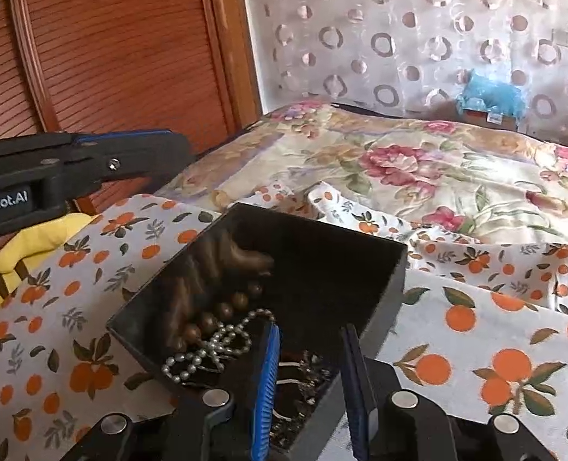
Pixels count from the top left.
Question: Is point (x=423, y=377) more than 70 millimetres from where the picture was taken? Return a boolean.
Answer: true

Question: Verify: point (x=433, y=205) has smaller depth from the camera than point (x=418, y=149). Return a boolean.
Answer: true

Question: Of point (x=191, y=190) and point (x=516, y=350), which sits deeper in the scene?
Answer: That's point (x=191, y=190).

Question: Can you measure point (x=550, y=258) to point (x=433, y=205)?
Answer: Estimated: 360 millimetres.

